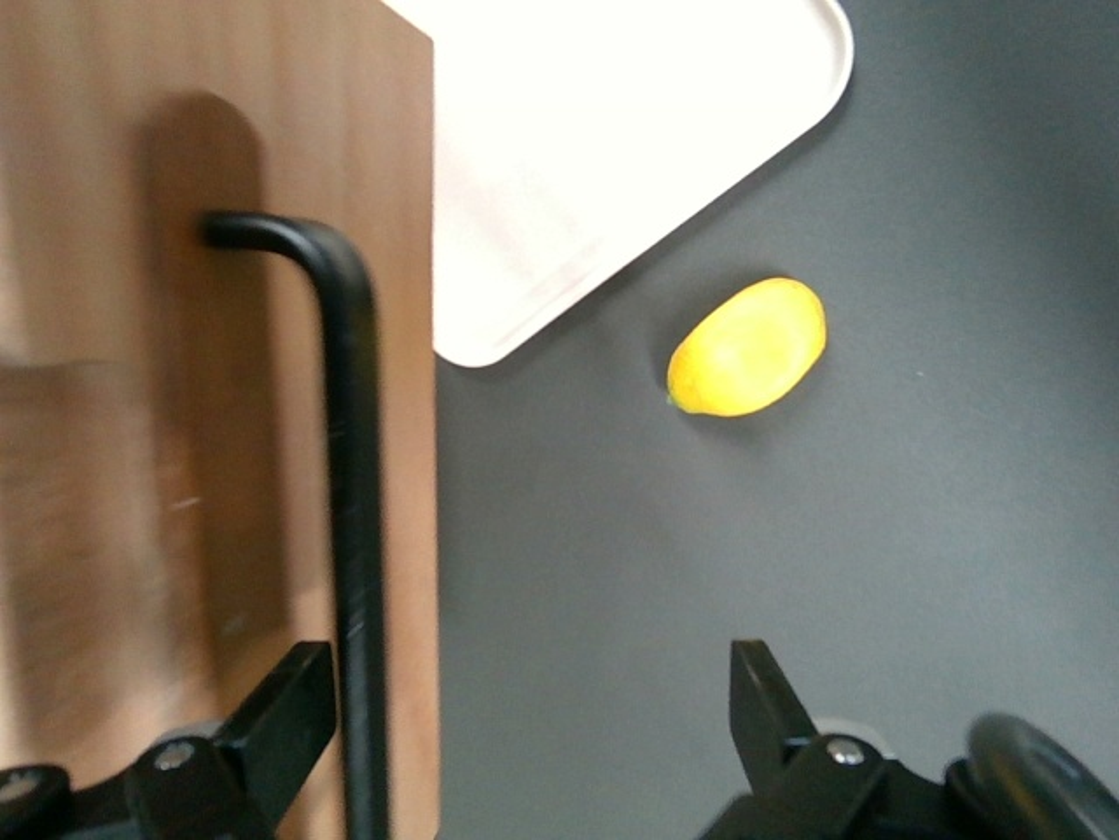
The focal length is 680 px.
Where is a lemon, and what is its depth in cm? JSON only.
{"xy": [743, 357], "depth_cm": 32.3}
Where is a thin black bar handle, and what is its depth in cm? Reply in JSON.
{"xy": [317, 245], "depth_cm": 12.5}
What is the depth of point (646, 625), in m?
0.41
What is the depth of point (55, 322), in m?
0.11
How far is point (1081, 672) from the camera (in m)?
0.35
